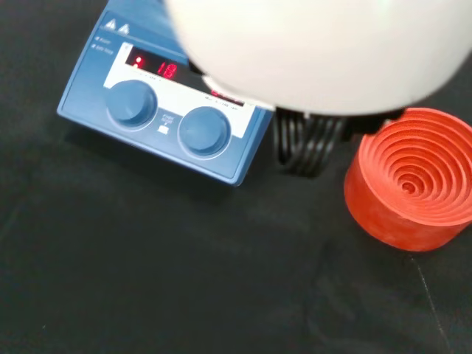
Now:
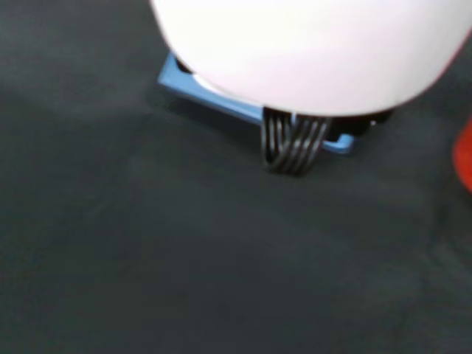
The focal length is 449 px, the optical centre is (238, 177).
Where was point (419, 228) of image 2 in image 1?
[301, 261]
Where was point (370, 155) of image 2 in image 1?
[263, 188]
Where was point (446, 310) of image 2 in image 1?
[318, 342]
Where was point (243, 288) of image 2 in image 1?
[129, 326]
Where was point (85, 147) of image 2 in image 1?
out of view
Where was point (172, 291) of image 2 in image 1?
[60, 331]
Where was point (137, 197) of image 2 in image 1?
[31, 233]
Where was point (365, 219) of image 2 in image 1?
[252, 253]
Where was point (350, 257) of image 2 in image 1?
[235, 292]
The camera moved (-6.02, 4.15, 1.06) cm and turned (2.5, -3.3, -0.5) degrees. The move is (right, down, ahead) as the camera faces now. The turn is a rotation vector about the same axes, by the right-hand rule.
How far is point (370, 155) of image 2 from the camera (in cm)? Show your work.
In image 1: (263, 188)
Lens distortion: small
With the camera's turn undone = (263, 188) rotated by (-2.5, 3.3, 0.5) degrees = (289, 208)
Shift in x = 289 − 370 = -81 px
Pixels from centre = 289 − 238 = 51 px
Depth = (focal length × move right − pixels from centre × move ahead) / shift = (449 × (-6.02) − 51 × 1.06) / (-81) = (-2702.98 − 54.06) / (-81) = -2757.04 / (-81) = 34.0 cm
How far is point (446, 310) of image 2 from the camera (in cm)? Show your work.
In image 1: (318, 342)
Lens distortion: small
With the camera's turn undone = (318, 342) rotated by (-2.5, 3.3, 0.5) degrees = (345, 368)
Shift in x = 345 − 446 = -101 px
Pixels from centre = 345 − 238 = 107 px
Depth = (focal length × move right − pixels from centre × move ahead) / shift = (449 × (-6.02) − 107 × 1.06) / (-101) = (-2702.98 − 113.42) / (-101) = -2816.4 / (-101) = 27.9 cm
